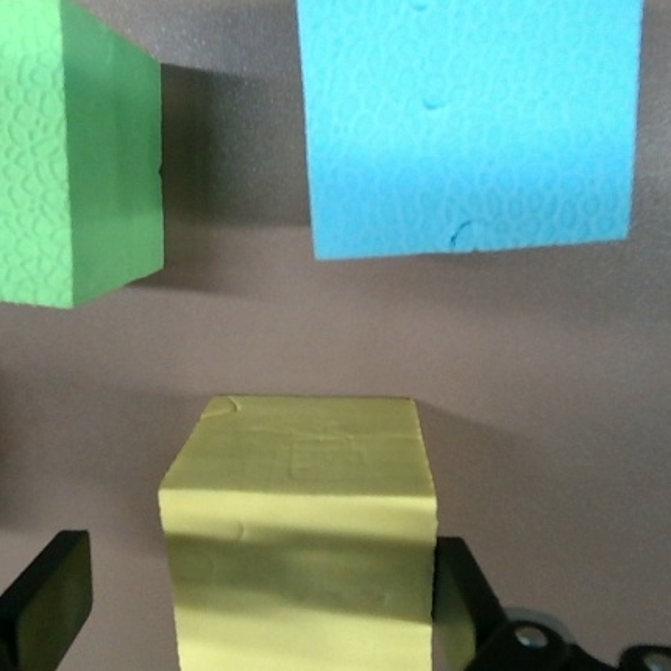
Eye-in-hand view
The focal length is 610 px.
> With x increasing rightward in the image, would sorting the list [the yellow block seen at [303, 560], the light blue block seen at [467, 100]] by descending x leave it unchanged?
no
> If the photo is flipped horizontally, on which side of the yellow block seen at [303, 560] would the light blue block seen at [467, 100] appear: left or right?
left
